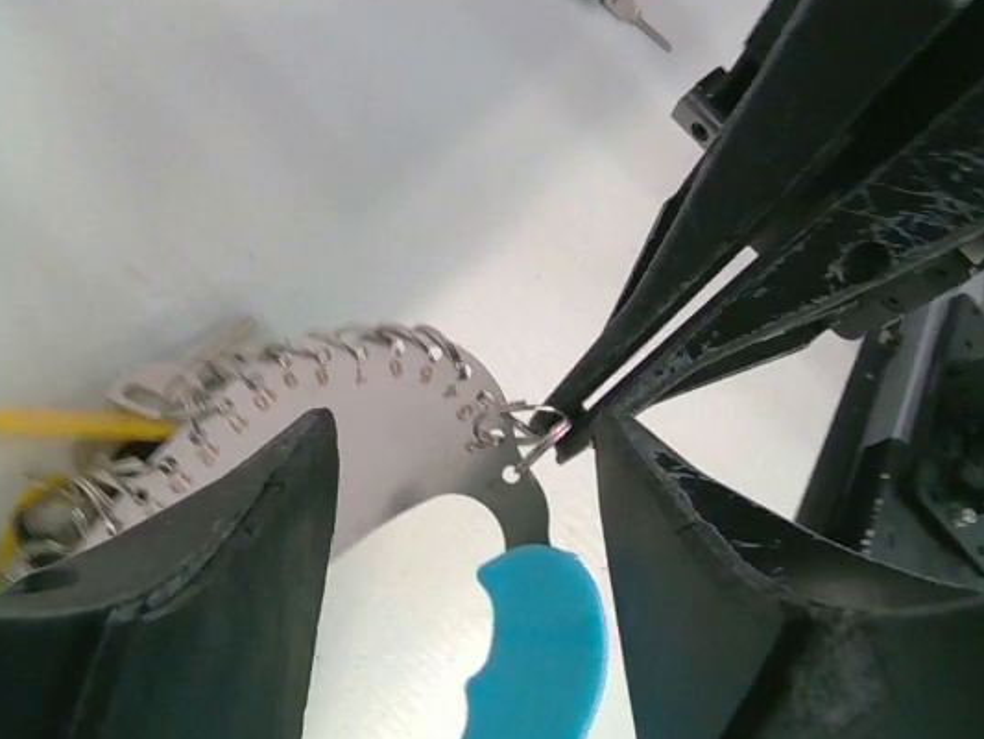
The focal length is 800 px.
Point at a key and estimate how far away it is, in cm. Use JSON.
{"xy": [619, 2], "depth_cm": 46.8}
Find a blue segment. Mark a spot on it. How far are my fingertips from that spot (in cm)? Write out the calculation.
Where the fingertips would meet: pixel (465, 430), depth ~ 14.9 cm
Blue segment: pixel (532, 691), depth ~ 17.3 cm
Forward = object depth - fingertip depth = 17.3 - 14.9 = 2.4 cm
Right of the fingertips ~ 1.4 cm
Down from the fingertips ~ 6.0 cm
Total distance = sqrt(forward**2 + right**2 + down**2) = sqrt(2.4**2 + 1.4**2 + 6.0**2) = 6.6 cm
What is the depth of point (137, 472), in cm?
21.2
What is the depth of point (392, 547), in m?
0.257
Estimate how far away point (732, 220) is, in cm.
15.8
